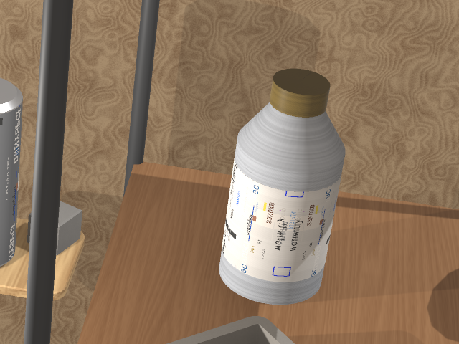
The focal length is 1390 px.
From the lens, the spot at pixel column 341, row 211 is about 33 in away.
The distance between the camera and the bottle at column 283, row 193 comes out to 28 in.
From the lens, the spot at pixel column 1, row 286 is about 39 in away.
